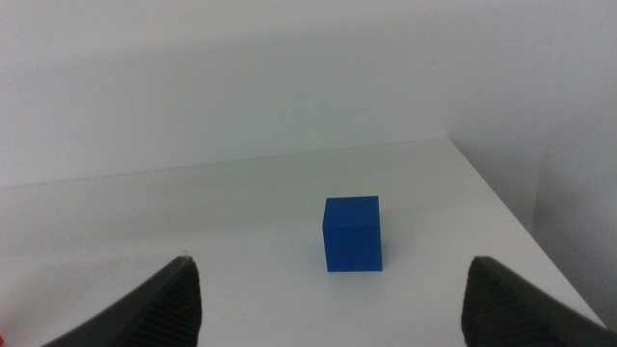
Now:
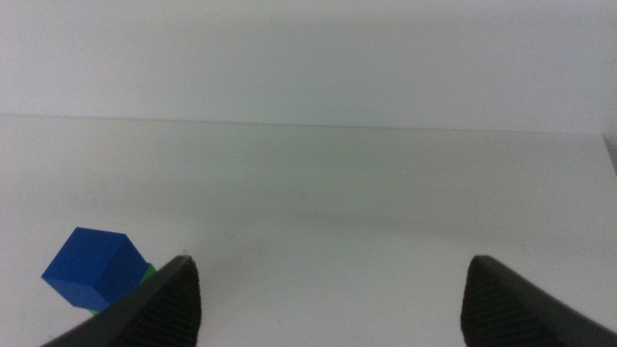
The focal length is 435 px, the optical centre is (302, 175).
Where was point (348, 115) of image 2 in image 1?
[209, 150]
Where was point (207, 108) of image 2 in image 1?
[58, 164]
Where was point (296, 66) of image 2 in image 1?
[148, 101]
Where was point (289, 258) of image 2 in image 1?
[137, 269]
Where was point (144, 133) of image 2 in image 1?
out of view
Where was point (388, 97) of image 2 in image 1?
[244, 124]
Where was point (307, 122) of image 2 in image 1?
[168, 165]
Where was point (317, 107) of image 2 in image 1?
[177, 145]
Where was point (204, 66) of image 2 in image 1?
[51, 113]
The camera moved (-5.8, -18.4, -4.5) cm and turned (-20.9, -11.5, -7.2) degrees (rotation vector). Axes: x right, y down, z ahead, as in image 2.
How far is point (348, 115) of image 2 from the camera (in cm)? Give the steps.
Match in image 1: (209, 150)
Lens distortion: small
Corrected for the turn = (209, 150) rotated by (20.9, 11.5, 7.2) degrees = (309, -25)
Disparity in y = -25 - 115 = -140 px
Pixels from centre = -25 - 175 = -200 px
Depth = (focal length * move down - pixels from centre * move ahead) / disparity = (435 * (-18.4) - (-200) * (-4.5)) / (-140) = (-8004 - 900) / (-140) = -8904 / (-140) = 63.6 cm
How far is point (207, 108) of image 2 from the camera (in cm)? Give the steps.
Match in image 1: (58, 164)
Lens distortion: small
Corrected for the turn = (58, 164) rotated by (20.9, 11.5, 7.2) degrees = (160, -22)
Disparity in y = -22 - 108 = -130 px
Pixels from centre = -22 - 175 = -197 px
Depth = (focal length * move down - pixels from centre * move ahead) / disparity = (435 * (-18.4) - (-197) * (-4.5)) / (-130) = (-8004 - 886.5) / (-130) = -8890.5 / (-130) = 68.4 cm
